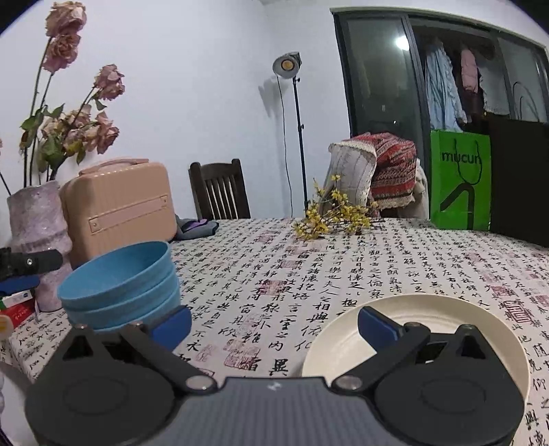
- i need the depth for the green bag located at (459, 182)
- 1.8 ft
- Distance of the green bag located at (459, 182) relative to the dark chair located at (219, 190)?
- 3.4 ft
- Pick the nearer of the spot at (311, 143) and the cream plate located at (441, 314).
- the cream plate located at (441, 314)
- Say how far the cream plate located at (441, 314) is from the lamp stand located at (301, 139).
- 6.0 ft
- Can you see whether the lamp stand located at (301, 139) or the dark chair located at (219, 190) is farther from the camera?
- the lamp stand
